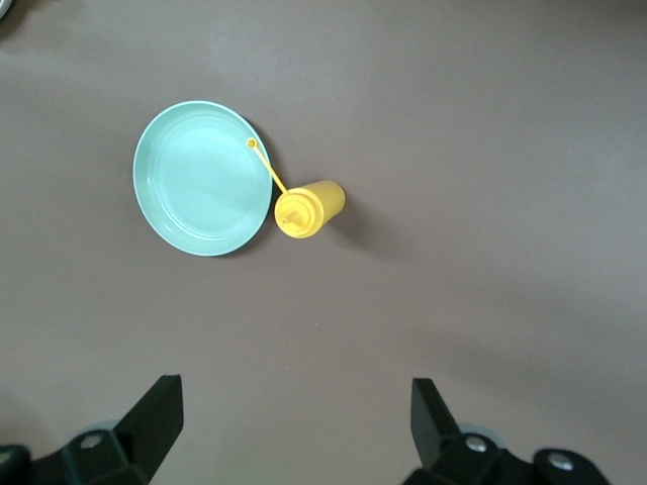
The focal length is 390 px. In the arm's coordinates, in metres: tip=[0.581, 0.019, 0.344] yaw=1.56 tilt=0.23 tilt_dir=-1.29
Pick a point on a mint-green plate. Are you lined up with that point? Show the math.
Mint-green plate: pixel (203, 186)
Spot straight below the gripper: (375, 242)
Error right in the picture ≈ -0.231 m
Error up in the picture ≈ 0.072 m
Picture right, in the arm's axes = (cos(yaw), sin(yaw)) = (cos(1.56), sin(1.56)) = (0.011, 1.000)
Picture up, in the arm's axes = (-sin(yaw), cos(yaw)) = (-1.000, 0.011)
Move = error right * picture right + error up * picture up = -0.231 * (0.011, 1.000) + 0.072 * (-1.000, 0.011) = (-0.075, -0.230) m
Goal = tip + move = (0.581, 0.019) + (-0.075, -0.230) = (0.506, -0.211) m
Distance to move = sqrt((-0.075)^2 + (-0.230)^2) = 0.242 m
Lined up (within 0.02 m)? 0.242 >= 0.02, so no
